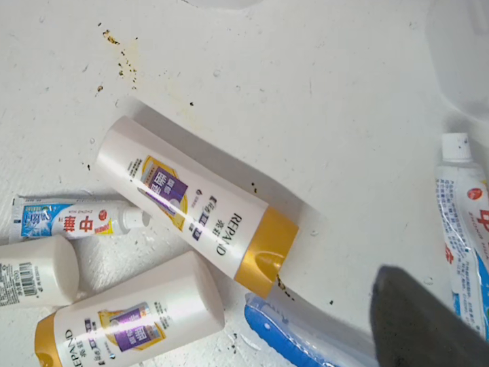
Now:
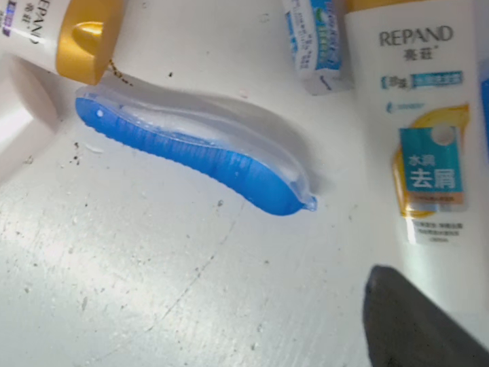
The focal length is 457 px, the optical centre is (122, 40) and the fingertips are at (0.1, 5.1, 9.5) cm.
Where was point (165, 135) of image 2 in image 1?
[326, 366]
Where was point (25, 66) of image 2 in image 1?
[204, 264]
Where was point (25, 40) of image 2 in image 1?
[212, 248]
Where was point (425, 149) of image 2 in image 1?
out of view
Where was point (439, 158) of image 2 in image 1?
out of view
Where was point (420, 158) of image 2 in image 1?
out of view
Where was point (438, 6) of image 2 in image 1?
out of view
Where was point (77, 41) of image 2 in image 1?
[259, 265]
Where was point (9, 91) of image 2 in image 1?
[190, 284]
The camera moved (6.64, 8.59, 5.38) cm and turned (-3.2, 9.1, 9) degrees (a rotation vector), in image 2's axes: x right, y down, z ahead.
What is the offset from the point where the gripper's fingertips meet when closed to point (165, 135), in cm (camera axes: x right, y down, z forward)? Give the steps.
Same point in image 1: (326, 366)
Lens distortion: small, but non-square pixels can throw off triangulation
Depth ≈ 19.0 cm
Right of the camera ≈ 1.8 cm
Down from the camera ≈ 3.7 cm
Offset = (right, down, depth) - fingertips = (1.8, 3.7, 19.0) - (0.1, 5.1, 9.5) = (1.7, -1.4, 9.5) cm
Would closing now pinch that exact spot? no
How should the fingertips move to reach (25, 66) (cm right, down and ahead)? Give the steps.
Same point in image 1: (204, 264)
Lens distortion: small, but non-square pixels can throw off triangulation
Depth ≈ 21.8 cm
Right of the camera = (x - centre x) * depth / focal length = (25 - 122) * 21.8 / 457 = -4.6 cm
Down from the camera = (y - centre y) * depth / focal length = (66 - 40) * 21.8 / 457 = 1.2 cm
Offset = (right, down, depth) - fingertips = (-4.6, 1.2, 21.8) - (0.1, 5.1, 9.5) = (-4.7, -3.9, 12.3) cm
Would closing now pinch that exact spot? no
